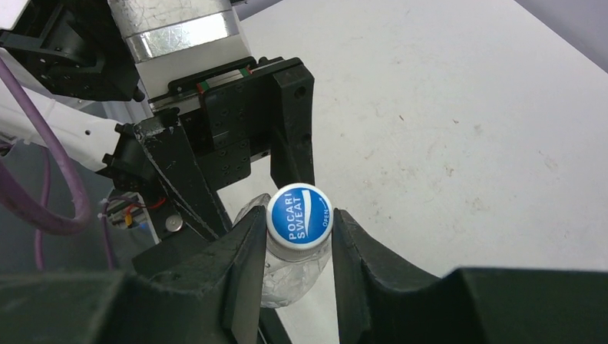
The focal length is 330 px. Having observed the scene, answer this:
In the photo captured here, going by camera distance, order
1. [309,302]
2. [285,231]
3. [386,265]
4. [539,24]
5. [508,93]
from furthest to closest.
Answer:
[539,24], [508,93], [309,302], [285,231], [386,265]

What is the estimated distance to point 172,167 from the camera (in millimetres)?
171

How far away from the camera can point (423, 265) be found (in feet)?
1.62

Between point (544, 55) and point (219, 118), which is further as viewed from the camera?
point (544, 55)

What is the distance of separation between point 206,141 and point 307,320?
36.7 cm

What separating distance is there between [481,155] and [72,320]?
610 mm

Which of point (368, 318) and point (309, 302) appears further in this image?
point (309, 302)

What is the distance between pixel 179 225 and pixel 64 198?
23.7 cm

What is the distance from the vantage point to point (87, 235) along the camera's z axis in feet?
1.86

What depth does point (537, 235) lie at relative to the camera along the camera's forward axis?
491 millimetres

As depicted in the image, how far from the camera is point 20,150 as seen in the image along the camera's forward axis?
65.3 centimetres

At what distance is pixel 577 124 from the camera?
553 millimetres

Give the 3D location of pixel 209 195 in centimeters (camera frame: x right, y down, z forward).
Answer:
(-5.3, 1.3, 18.8)

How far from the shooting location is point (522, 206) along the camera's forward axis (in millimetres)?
510

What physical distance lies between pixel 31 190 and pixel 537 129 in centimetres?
91.1

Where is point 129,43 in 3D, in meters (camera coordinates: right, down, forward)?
(-0.062, -0.046, 0.118)

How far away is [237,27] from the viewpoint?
0.13 meters

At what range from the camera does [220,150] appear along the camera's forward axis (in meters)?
0.21

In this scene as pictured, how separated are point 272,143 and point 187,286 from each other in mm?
167

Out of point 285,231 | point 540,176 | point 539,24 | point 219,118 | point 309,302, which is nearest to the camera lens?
point 285,231

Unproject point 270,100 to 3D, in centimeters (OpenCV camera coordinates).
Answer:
(-2.0, -4.3, 19.9)

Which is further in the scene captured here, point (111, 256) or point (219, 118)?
point (111, 256)

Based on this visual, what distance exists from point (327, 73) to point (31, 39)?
0.49m
